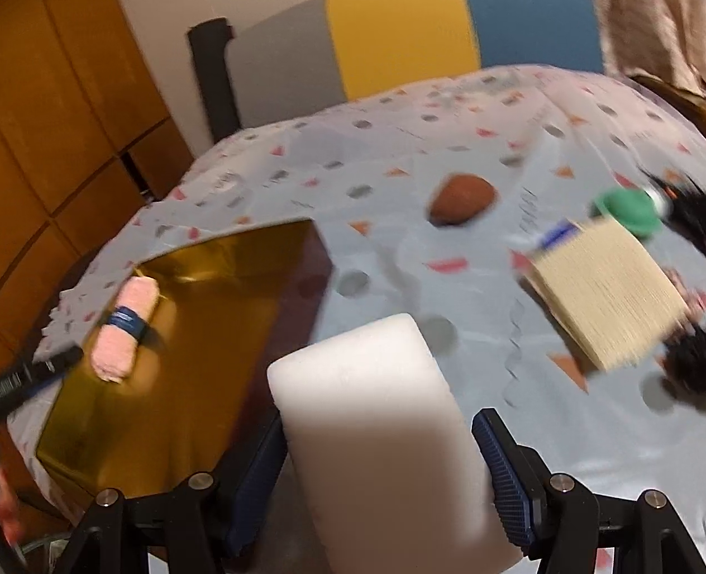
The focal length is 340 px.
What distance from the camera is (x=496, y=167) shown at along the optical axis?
0.38 m

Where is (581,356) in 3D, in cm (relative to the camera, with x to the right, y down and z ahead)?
(15.2, 4.4, 18.9)

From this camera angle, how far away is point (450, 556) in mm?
67

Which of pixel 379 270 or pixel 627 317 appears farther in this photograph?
pixel 379 270

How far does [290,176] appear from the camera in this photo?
52.6 centimetres

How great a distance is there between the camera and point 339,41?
2.585ft

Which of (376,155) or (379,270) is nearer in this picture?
(379,270)

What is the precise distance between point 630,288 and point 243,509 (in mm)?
242

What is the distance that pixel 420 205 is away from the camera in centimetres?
34.9

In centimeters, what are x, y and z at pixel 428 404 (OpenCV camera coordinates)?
(2.3, 3.5, 9.8)

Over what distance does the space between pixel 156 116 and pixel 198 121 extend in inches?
7.94

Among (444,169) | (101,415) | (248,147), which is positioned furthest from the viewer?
(248,147)

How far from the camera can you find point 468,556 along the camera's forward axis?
6.7 centimetres

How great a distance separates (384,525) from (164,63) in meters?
1.69

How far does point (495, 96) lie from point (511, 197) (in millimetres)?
376

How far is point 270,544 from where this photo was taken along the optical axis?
15.6 cm

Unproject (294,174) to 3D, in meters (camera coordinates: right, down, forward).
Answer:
(-0.105, -0.199, 0.579)

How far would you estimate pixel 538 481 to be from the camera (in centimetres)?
6.5

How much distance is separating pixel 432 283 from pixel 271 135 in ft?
2.07

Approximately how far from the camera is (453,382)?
204 millimetres

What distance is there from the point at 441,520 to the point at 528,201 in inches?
12.80

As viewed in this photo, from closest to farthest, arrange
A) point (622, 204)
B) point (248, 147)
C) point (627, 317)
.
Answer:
point (627, 317) → point (622, 204) → point (248, 147)
